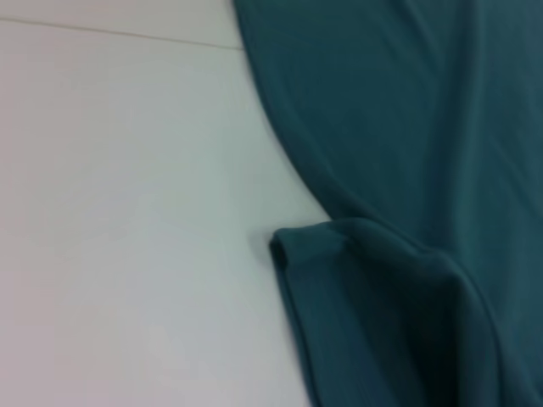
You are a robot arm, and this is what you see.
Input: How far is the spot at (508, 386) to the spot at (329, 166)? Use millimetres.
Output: Roughly 140 mm.
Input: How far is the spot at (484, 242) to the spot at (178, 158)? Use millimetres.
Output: Roughly 176 mm.
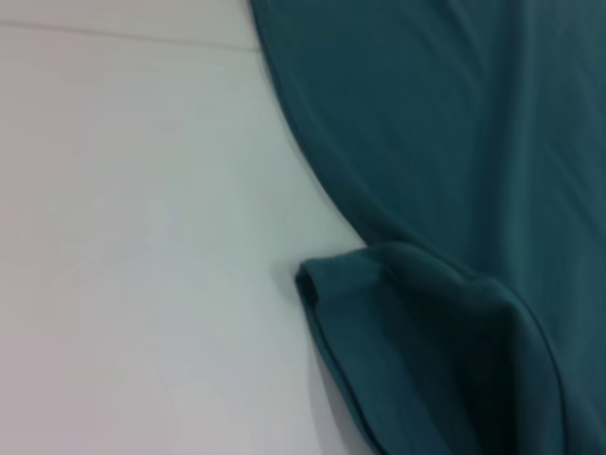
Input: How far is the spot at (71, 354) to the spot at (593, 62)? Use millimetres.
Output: Roughly 438 mm.
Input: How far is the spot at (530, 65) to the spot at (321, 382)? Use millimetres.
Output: Roughly 309 mm.
